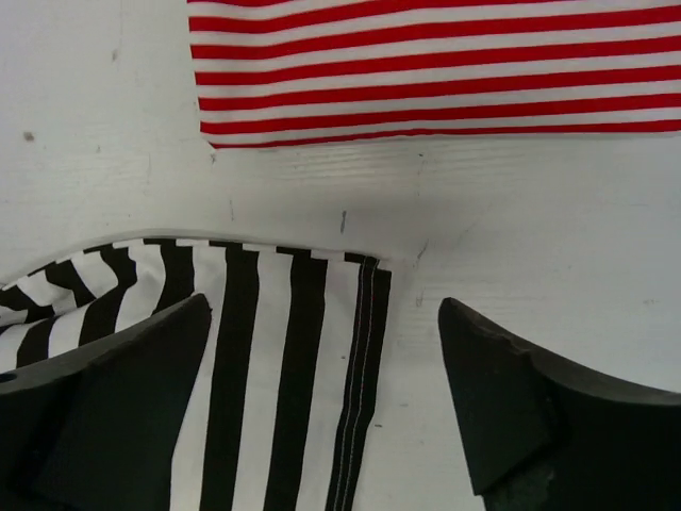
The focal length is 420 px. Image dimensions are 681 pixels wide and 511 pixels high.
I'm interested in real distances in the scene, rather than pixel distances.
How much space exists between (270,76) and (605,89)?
134 mm

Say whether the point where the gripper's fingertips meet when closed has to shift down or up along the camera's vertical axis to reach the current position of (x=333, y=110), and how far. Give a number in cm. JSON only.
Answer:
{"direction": "up", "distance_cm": 8.0}

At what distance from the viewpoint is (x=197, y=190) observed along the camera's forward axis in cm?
23.4

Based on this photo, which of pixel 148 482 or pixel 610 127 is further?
pixel 610 127

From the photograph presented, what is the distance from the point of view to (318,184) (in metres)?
0.224

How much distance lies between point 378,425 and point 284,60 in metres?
0.206

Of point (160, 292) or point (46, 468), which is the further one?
point (160, 292)

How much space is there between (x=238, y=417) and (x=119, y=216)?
0.472 feet

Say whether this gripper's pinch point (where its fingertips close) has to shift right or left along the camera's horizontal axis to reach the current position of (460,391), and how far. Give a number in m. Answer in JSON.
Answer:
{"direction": "right", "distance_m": 0.042}

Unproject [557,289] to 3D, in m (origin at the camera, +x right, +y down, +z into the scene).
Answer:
(0.115, 0.014, 0.220)

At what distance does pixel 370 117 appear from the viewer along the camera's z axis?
175 mm

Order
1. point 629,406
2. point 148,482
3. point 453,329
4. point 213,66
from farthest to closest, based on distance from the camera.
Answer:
point 213,66, point 453,329, point 148,482, point 629,406

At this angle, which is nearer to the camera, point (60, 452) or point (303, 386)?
point (60, 452)

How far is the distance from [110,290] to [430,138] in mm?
203

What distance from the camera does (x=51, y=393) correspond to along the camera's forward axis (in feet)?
0.226

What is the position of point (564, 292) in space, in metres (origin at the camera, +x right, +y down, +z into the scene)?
(0.119, 0.016, 0.220)

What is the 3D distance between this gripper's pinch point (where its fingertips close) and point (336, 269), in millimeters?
85

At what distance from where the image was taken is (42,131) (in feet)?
0.782

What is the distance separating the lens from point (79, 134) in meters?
0.236

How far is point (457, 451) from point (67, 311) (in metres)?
0.250

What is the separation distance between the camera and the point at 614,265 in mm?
213

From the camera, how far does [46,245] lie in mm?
256

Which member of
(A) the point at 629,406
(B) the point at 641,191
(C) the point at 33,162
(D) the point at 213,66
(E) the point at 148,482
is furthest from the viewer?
(C) the point at 33,162

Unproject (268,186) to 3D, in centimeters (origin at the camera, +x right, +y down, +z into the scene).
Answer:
(-3.9, -4.1, 22.8)

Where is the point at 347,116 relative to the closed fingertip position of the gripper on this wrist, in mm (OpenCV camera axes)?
(9, -77, 25)

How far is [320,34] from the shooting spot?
0.165 metres

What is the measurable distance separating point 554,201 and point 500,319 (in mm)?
68
